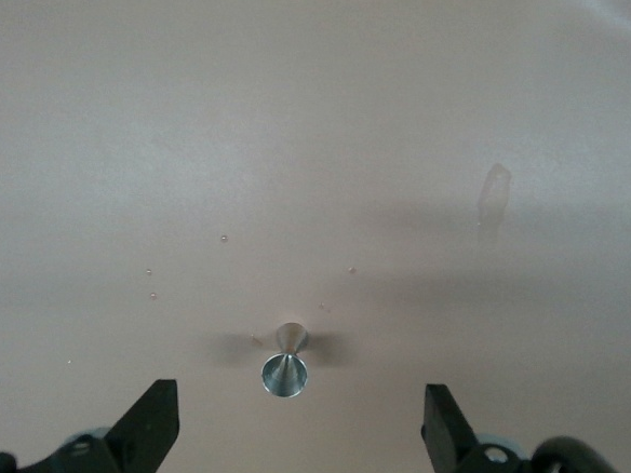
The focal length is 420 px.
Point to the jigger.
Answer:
column 285, row 366
